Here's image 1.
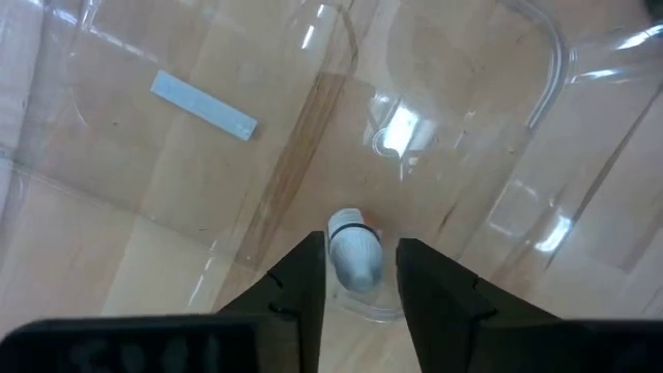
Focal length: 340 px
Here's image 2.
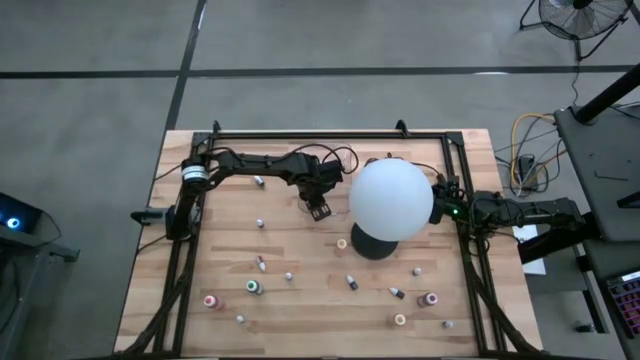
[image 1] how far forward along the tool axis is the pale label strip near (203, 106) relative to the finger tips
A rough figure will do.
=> Approximately 4 cm.
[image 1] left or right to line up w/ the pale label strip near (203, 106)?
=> Left.
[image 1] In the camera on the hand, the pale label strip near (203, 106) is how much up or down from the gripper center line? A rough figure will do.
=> Up: 4 cm.
